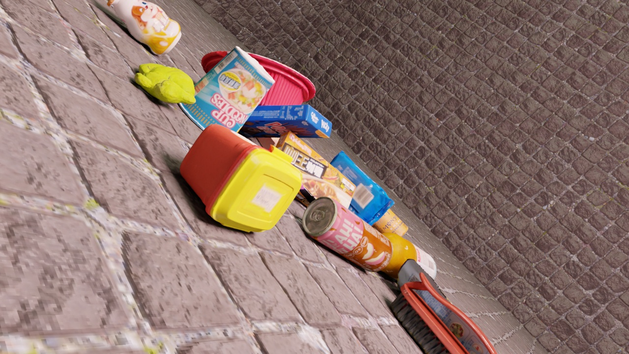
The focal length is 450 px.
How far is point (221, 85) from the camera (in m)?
0.57
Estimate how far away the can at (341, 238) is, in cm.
62.0
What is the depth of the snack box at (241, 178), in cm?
41.6
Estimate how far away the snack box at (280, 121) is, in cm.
69.3
